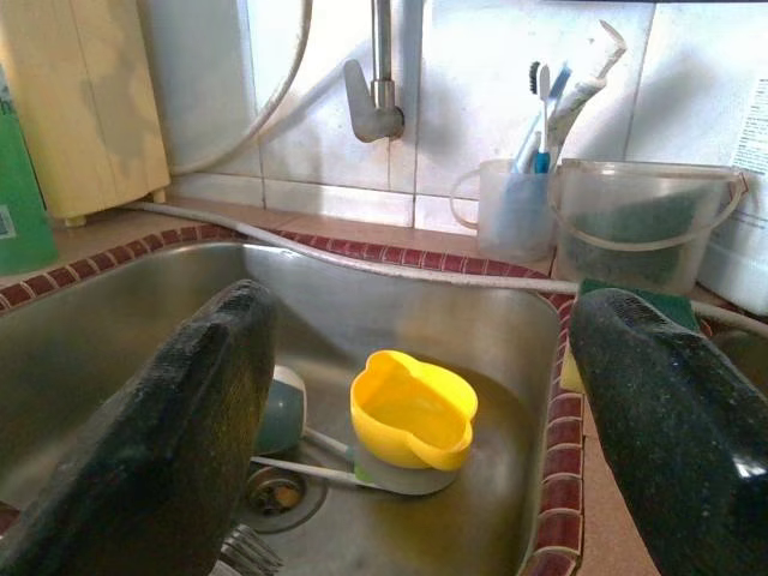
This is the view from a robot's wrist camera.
Prompt: With the gripper opened to 1.9 inches, will the yellow plastic scoop-shaped cup fit between the fingers? Write 1 for yes and 0 for no.
Response: 0

